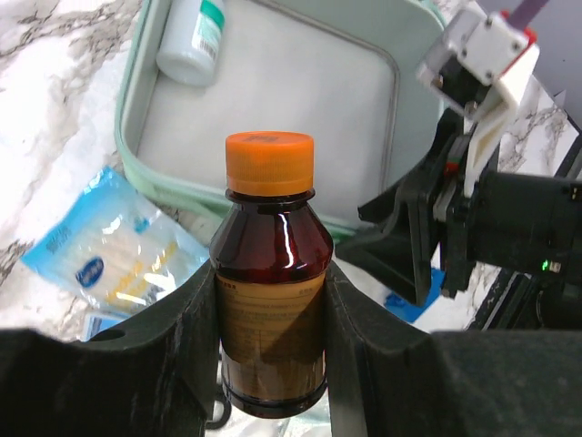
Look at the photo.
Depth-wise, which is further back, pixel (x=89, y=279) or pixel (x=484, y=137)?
pixel (x=89, y=279)
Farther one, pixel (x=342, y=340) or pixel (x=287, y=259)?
pixel (x=287, y=259)
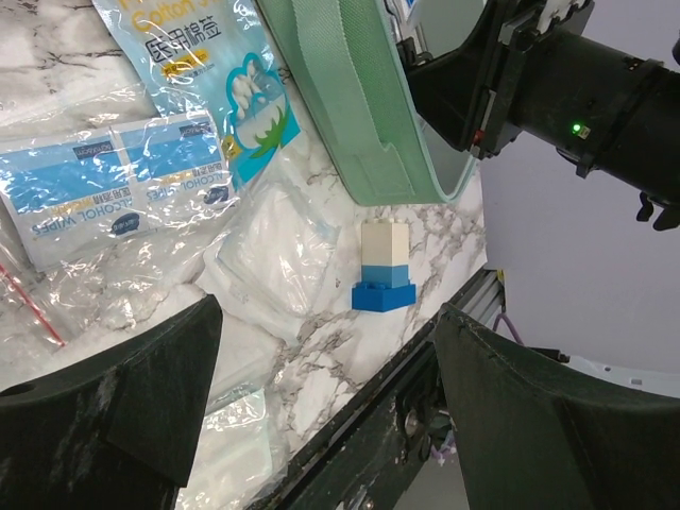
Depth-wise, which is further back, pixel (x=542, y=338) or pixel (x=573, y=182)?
pixel (x=542, y=338)
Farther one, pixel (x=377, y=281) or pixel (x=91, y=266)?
pixel (x=377, y=281)
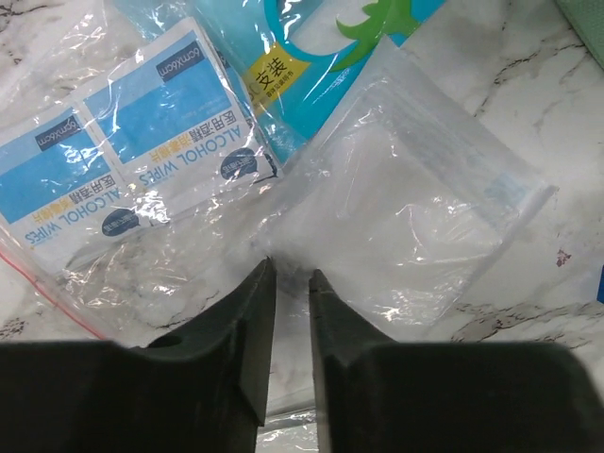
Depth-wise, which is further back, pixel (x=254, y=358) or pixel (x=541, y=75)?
pixel (x=541, y=75)
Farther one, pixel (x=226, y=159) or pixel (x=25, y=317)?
pixel (x=25, y=317)
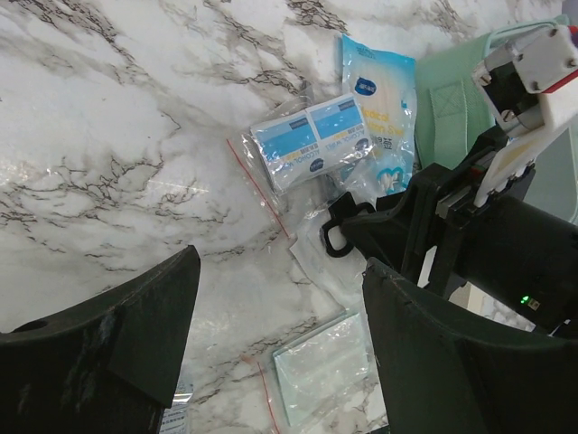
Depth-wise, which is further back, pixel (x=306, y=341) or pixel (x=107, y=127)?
pixel (x=306, y=341)
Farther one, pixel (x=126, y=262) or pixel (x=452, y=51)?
pixel (x=452, y=51)
